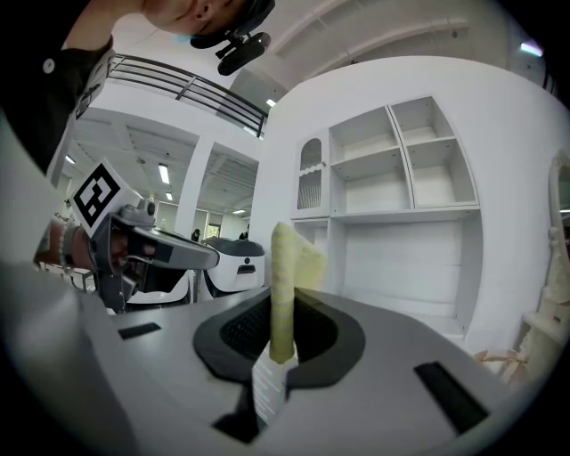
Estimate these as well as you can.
Q1. Can you tell me which is farther away, the spot at (317, 207) or the spot at (215, 272)?
A1. the spot at (215, 272)

Q2. Taking 200 centimeters as the threshold, is the spot at (341, 240) beyond it from the camera? (Y/N)
A2. N

Q3. Compute the norm of the vector from the spot at (378, 299) to the spot at (215, 272). In centimeters, please.
A3. 111.5 centimeters

Q4. Compute the norm of the vector from the spot at (317, 207) to the spot at (169, 260). In centimeters, please.
A4. 72.9 centimeters

Q5. From this vantage point, how far off is the spot at (269, 164) (centimeters)?
A5. 181.0 centimeters

Q6. What's the z-distance of the spot at (378, 299) from the camera (centimeters)?
A6. 62.2 centimeters

